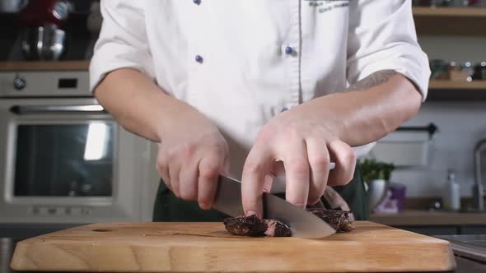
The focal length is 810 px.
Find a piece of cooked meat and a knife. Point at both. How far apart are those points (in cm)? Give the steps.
Piece of cooked meat: pixel (284, 229), depth ~ 121.3 cm
Knife: pixel (272, 210), depth ~ 127.1 cm
Difference in the image plane ~ 2.9 cm
Depth difference = 127.1 - 121.3 = 5.8 cm
Total distance = sqrt(difference in the image plane**2 + depth difference**2) = sqrt(2.9**2 + 5.8**2) = 6.5 cm
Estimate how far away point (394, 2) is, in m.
1.575
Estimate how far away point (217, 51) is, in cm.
161.4
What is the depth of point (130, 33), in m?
1.687
